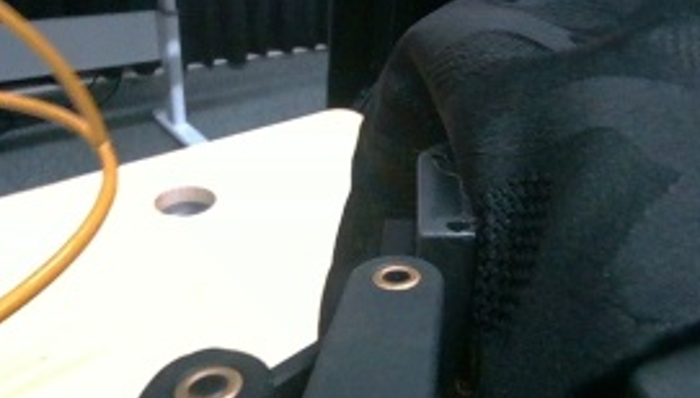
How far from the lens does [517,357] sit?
72 mm

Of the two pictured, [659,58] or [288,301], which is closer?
[659,58]

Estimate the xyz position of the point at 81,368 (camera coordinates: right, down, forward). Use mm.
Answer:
(-152, 97, 349)

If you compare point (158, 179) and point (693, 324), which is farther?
point (158, 179)

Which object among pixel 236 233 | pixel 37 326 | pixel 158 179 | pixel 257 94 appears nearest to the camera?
pixel 37 326

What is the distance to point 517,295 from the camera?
0.07 meters

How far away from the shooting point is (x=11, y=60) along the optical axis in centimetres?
160.6

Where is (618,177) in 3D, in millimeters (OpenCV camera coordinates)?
(35, -3, 70)

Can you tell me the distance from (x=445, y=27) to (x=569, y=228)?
0.05 metres

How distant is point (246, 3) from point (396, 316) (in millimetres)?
2493

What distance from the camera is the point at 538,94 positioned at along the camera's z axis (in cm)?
8.3

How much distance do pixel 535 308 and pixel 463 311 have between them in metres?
0.01

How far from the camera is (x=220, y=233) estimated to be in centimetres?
46.5

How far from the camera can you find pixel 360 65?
5.237 ft

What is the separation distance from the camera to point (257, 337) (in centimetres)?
37.3

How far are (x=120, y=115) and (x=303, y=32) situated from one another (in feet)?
3.18

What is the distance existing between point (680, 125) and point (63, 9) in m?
2.18

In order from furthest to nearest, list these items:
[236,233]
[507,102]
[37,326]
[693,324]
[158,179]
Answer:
[158,179] > [236,233] > [37,326] > [507,102] > [693,324]

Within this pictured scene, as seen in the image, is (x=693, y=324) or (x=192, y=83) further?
(x=192, y=83)

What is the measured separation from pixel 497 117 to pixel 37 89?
2.31 metres

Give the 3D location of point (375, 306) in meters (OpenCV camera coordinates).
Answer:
(0.003, 0.013, 0.071)

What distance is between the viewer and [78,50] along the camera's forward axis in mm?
1693

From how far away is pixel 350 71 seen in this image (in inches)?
62.85
